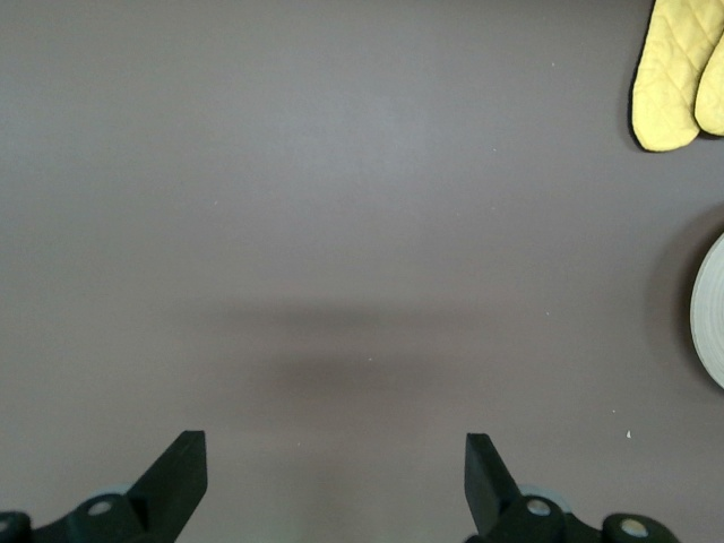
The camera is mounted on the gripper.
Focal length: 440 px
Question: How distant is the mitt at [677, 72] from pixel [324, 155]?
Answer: 457 mm

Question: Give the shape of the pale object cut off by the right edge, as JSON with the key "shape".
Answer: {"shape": "round"}

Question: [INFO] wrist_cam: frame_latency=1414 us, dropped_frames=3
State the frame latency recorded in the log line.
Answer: 1414 us

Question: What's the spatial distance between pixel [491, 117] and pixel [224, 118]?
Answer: 342 mm

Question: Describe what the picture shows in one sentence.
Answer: A plain grey surface seen from above, with two black gripper fingers at the bottom, a yellow quilted mitt at the top right and part of a pale round object at the right edge.

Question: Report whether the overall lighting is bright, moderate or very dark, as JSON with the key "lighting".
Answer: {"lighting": "moderate"}

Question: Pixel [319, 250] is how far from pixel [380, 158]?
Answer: 143 mm

